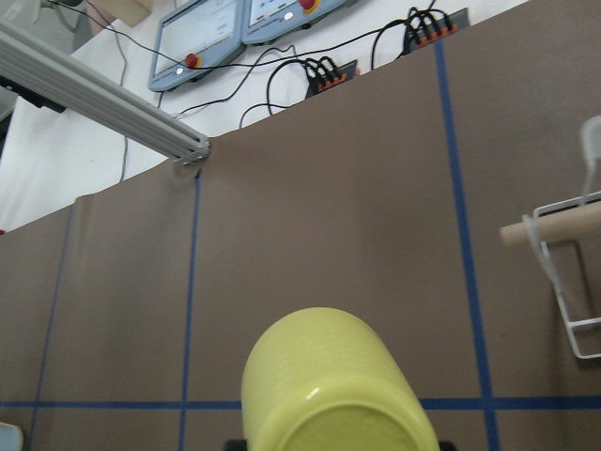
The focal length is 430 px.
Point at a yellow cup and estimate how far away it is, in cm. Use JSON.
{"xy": [326, 389], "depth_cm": 13.2}
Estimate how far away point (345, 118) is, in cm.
56.5
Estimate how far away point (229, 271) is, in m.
0.609
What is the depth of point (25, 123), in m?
1.529
